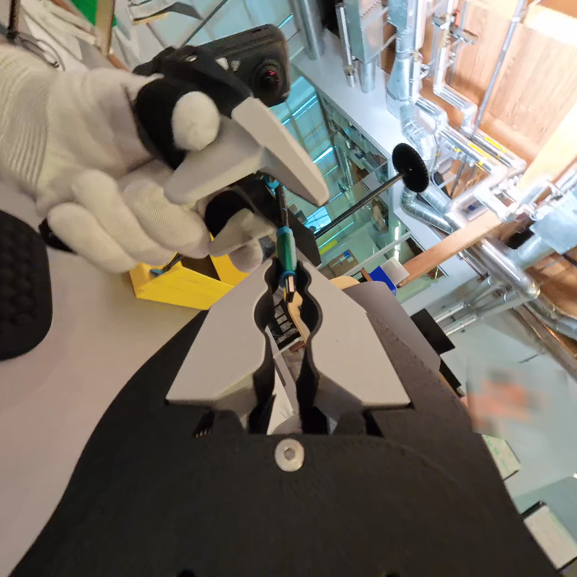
- How far is the spot at x=447, y=353 from where the picture was taken?
a) 2.51m
b) 6.20m
c) 9.73m
d) 3.95m
- d
- The spot at x=70, y=218 nearer to the lens than the spot at x=105, y=297?
a) No
b) Yes
- b
- Where along the depth axis is the spot at x=492, y=20, counting from the camera?
a) 3.48m
b) 2.24m
- b
- Does the spot at x=470, y=122 appear deeper in the image than the spot at x=480, y=174?
a) No
b) Yes
- a
- Looking at this photo, what's the depth of the spot at x=575, y=250?
a) 4.63m
b) 1.74m
c) 2.84m
d) 7.55m
- c
